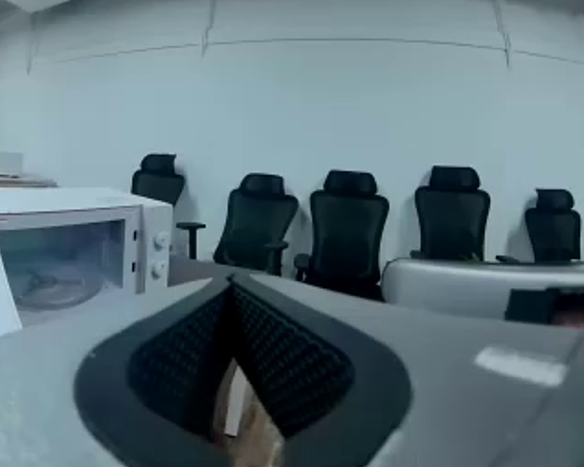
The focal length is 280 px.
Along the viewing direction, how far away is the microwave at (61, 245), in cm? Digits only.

63.7

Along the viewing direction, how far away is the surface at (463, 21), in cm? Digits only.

167.3

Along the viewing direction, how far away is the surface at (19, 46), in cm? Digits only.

206.8

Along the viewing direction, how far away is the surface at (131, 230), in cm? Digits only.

59.1

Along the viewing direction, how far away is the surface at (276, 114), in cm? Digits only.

198.2

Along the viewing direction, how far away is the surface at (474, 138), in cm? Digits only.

186.5

